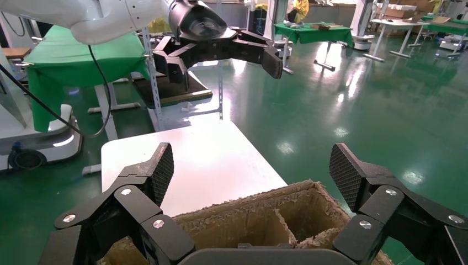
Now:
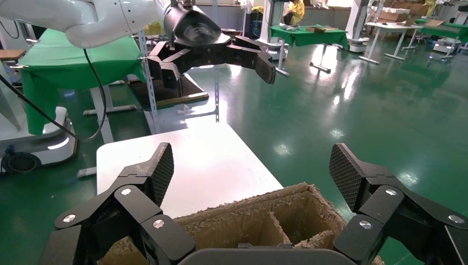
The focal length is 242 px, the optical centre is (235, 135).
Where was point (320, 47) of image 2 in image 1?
[325, 45]
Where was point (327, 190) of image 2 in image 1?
[331, 188]
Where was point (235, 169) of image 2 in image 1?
[239, 167]
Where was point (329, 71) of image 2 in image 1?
[333, 69]
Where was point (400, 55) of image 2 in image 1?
[406, 52]
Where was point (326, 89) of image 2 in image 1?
[331, 86]
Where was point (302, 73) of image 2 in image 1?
[306, 71]
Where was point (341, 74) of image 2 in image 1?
[345, 72]
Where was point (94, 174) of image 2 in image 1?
[98, 171]
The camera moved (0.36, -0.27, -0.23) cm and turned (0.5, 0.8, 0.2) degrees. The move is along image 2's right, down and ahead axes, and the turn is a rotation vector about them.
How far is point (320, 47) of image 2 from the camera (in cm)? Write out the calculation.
Match in image 1: (325, 45)
Lens distortion: small
Corrected for the turn = (325, 45) rotated by (-0.5, -0.8, -0.2) degrees = (321, 48)
Disparity in x = 321 - 320 = 1 px, too small to triangulate
Depth ≈ 548.1 cm
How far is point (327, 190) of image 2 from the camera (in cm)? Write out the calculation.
Match in image 1: (331, 188)
Lens distortion: small
Corrected for the turn = (331, 188) rotated by (-0.5, -0.8, -0.2) degrees = (327, 190)
Disparity in x = 327 - 327 = 0 px, too small to triangulate
Depth ≈ 179.3 cm
